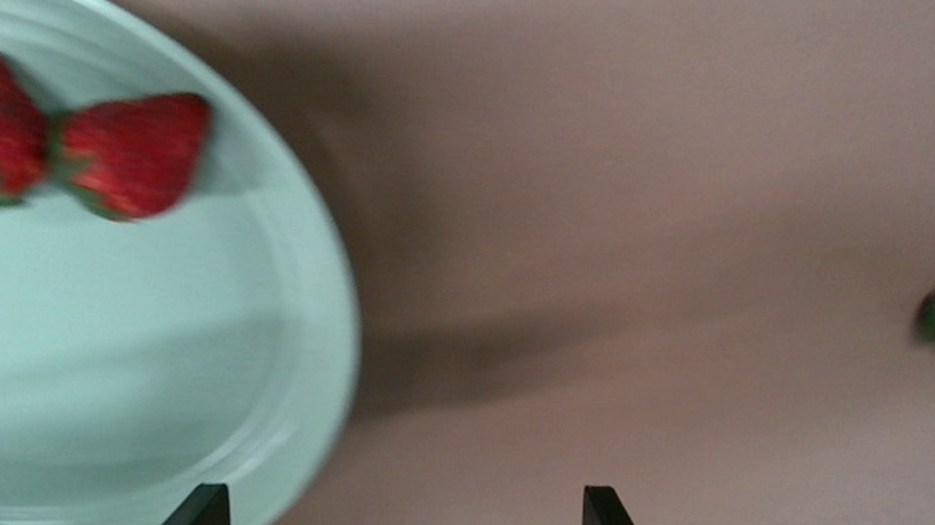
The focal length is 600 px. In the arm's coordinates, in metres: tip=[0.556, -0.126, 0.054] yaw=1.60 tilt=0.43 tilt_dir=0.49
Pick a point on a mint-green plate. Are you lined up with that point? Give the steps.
Mint-green plate: pixel (281, 405)
Going straight down, the gripper lands at: (383, 372)
Offset right in the image ≈ -0.036 m
Offset up in the image ≈ 0.003 m
Image right, in the arm's axes = (cos(yaw), sin(yaw)) = (cos(1.60), sin(1.60)) = (-0.029, 1.000)
Image up, in the arm's axes = (-sin(yaw), cos(yaw)) = (-1.000, -0.029)
Move = offset right × image right + offset up × image up = -0.036 × (-0.029, 1.000) + 0.003 × (-1.000, -0.029) = (-0.002, -0.036) m
Goal = tip + move = (0.556, -0.126) + (-0.002, -0.036) = (0.554, -0.162) m
Distance to move = √((-0.002)² + (-0.036)²) = 0.036 m
Lined up (within 0.02 m)? 0.036 ≥ 0.02, so no
